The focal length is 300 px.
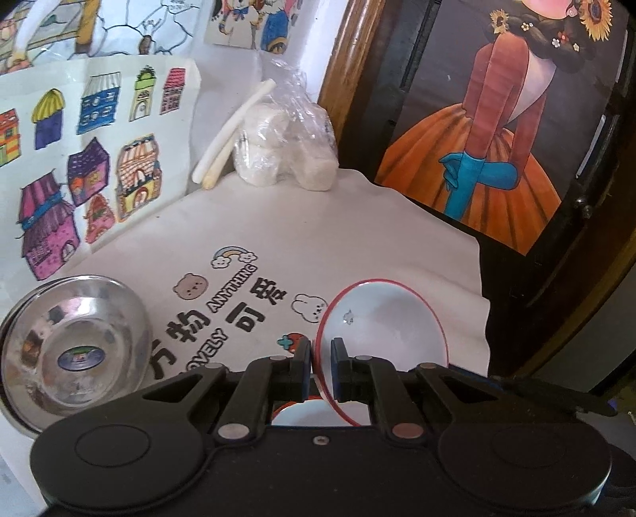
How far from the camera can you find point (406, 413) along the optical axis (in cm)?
6.5

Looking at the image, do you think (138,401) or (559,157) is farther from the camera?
(559,157)

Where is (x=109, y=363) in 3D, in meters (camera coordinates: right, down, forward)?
(-0.177, 0.075, 0.194)

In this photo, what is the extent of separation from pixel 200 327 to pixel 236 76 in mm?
398

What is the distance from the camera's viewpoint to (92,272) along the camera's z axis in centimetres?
26.3

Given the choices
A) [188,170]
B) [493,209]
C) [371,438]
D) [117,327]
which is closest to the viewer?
[371,438]

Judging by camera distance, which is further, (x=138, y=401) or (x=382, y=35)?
(x=382, y=35)

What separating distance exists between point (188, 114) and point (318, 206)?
0.876 feet

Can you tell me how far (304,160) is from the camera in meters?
0.495

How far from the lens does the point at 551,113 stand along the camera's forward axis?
57.6cm

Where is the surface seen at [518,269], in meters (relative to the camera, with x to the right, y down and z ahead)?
(0.718, -0.017, 0.907)

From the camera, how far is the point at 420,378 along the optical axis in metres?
0.089

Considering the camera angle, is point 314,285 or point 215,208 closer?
point 314,285

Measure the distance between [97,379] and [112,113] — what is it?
265 mm

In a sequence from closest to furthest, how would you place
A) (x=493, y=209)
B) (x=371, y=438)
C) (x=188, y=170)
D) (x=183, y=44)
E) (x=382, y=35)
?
(x=371, y=438), (x=183, y=44), (x=188, y=170), (x=382, y=35), (x=493, y=209)

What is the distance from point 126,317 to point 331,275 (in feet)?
0.818

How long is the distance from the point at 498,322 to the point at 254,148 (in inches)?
43.64

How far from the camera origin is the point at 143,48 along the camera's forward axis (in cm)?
20.8

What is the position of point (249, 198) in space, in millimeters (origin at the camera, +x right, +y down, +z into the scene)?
(-117, -124, 468)

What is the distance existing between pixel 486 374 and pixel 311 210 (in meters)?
0.368

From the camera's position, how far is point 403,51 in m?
0.638

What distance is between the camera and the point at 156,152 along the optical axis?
1.066ft

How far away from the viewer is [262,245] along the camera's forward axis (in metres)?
0.389
